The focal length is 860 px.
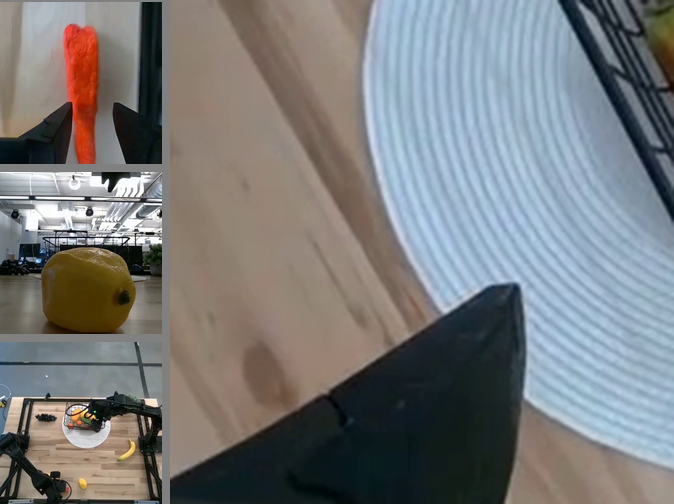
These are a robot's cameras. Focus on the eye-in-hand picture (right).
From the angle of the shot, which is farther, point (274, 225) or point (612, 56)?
point (274, 225)

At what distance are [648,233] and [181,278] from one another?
0.211 metres

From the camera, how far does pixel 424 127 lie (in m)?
0.400

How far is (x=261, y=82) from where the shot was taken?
419 millimetres

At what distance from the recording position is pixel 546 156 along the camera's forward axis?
38.8 centimetres

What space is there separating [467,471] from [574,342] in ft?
1.011

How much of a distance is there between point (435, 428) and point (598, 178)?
12.56 inches

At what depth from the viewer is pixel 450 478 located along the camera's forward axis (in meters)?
0.081

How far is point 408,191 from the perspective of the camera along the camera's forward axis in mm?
402

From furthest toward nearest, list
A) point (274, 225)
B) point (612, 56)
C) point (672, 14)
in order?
point (274, 225)
point (612, 56)
point (672, 14)

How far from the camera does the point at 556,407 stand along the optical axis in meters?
0.388

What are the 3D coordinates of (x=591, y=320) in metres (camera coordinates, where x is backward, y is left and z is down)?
(-0.384, -0.076, 0.031)

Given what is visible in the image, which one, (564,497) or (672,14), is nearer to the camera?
(672,14)

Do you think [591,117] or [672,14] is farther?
[591,117]

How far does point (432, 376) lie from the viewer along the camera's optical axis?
0.081 metres

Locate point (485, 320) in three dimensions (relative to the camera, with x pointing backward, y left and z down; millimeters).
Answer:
(-95, -7, 7)

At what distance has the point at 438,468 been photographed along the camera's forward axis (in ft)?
0.253

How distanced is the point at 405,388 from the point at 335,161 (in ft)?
1.112

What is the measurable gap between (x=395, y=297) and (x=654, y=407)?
12.6 cm

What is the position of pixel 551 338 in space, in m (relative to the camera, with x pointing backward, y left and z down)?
(-0.388, -0.058, 0.039)

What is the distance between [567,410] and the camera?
0.387 metres

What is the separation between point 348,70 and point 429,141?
0.050m

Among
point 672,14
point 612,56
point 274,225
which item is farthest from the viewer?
point 274,225
